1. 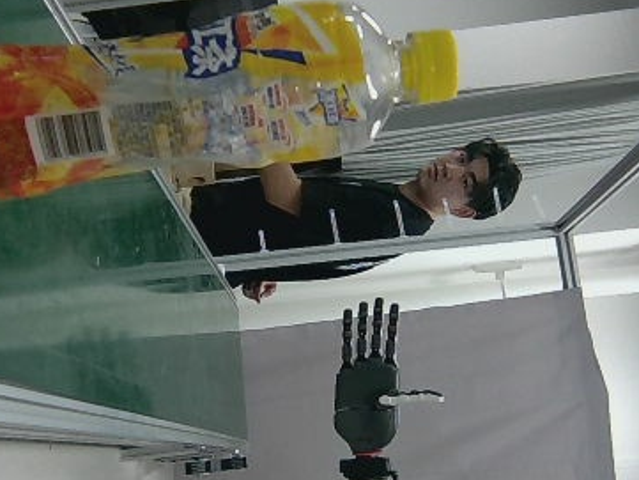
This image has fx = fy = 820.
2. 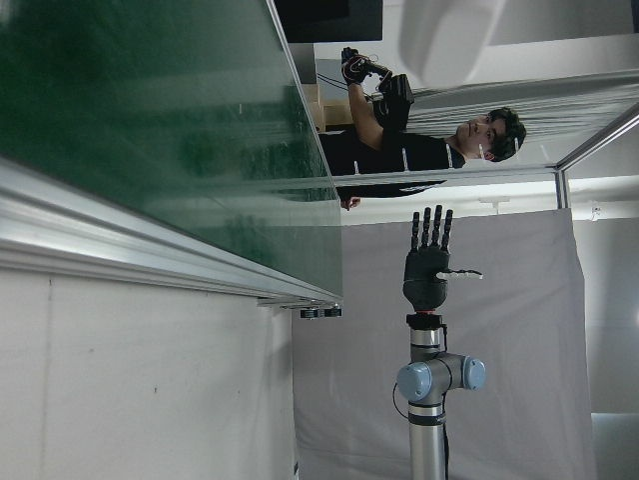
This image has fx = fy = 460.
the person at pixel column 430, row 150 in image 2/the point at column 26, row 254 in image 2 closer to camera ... the point at column 26, row 254 in image 2
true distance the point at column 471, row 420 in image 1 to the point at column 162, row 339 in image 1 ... 112.2 centimetres
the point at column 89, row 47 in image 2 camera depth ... 14.9 centimetres
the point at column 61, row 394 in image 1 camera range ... 46.4 centimetres
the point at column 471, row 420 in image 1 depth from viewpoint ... 176.5 centimetres
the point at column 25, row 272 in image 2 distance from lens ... 38.7 centimetres
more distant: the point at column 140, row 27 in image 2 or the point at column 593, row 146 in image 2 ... the point at column 593, row 146 in image 2
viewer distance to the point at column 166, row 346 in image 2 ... 64.1 centimetres
